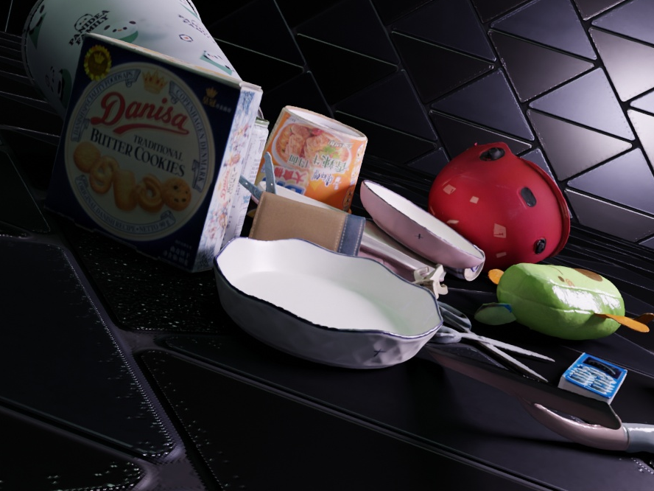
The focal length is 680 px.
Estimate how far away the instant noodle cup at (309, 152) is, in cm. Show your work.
Edges: (268, 138), (359, 173)
Actual size across the line of sight ≈ 13.3 cm
Size in the image = √((359 − 268)² + (173 − 138)²) = 97 px
Depth = focal length × actual size ÷ size in the image = 680 × 13.3 ÷ 97 = 93.2 cm
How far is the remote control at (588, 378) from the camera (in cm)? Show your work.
Edges: (566, 370), (618, 390)
Actual size across the line of sight ≈ 5.6 cm
Size in the image = √((618 − 566)² + (390 − 370)²) = 56 px
Depth = focal length × actual size ÷ size in the image = 680 × 5.6 ÷ 56 = 68.0 cm
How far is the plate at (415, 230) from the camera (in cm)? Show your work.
Edges: (360, 186), (482, 265)
Actual size across the line of sight ≈ 19.4 cm
Size in the image = √((482 − 360)² + (265 − 186)²) = 145 px
Depth = focal length × actual size ÷ size in the image = 680 × 19.4 ÷ 145 = 91.0 cm
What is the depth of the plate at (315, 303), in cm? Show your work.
Edges: (215, 259), (442, 324)
Actual size across the line of sight ≈ 20.8 cm
Size in the image = √((442 − 215)² + (324 − 259)²) = 236 px
Depth = focal length × actual size ÷ size in the image = 680 × 20.8 ÷ 236 = 59.9 cm
